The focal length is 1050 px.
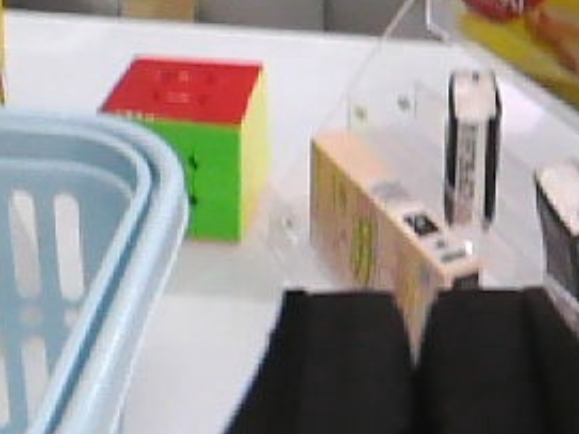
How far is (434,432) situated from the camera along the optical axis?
0.308ft

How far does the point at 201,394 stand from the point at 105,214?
0.168 meters

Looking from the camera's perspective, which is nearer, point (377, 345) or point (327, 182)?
point (377, 345)

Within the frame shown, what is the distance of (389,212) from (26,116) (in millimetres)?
204

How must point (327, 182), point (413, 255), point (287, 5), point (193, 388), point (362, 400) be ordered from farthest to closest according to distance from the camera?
point (287, 5)
point (327, 182)
point (193, 388)
point (413, 255)
point (362, 400)

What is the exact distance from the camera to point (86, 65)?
0.888 m

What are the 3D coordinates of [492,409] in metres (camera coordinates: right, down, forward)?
(0.018, 0.017, 0.095)

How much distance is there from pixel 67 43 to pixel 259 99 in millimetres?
296

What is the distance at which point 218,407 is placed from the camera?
57.5 centimetres

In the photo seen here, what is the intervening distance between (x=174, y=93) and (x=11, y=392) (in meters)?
0.227

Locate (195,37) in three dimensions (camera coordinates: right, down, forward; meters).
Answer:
(-0.085, -0.160, 0.943)

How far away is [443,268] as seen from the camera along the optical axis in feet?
1.723

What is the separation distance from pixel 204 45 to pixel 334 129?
31.6 cm

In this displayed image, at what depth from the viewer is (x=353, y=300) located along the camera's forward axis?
11.2 cm

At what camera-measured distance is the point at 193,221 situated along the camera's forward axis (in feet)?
2.233

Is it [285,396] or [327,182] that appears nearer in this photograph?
[285,396]

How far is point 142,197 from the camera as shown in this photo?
0.402 m

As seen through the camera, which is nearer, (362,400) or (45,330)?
(362,400)

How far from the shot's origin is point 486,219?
56.3cm

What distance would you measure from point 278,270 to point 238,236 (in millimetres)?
38

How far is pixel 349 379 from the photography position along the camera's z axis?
99 mm

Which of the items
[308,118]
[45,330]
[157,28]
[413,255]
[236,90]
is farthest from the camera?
[157,28]

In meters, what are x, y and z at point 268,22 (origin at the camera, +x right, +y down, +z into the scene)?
(-0.023, -0.201, 1.082)
